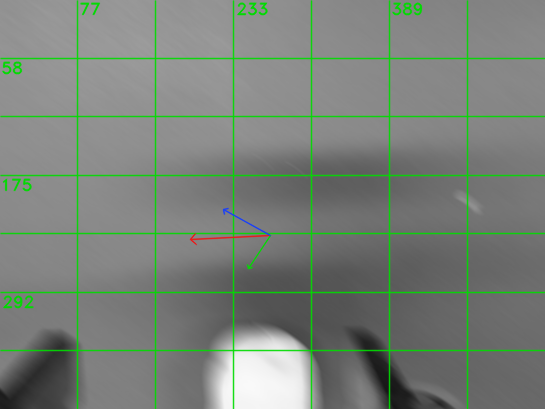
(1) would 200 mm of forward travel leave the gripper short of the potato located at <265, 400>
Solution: no
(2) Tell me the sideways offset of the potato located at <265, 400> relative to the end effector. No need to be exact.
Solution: right by 21 mm
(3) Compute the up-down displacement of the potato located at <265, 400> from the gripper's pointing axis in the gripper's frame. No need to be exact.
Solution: down by 57 mm
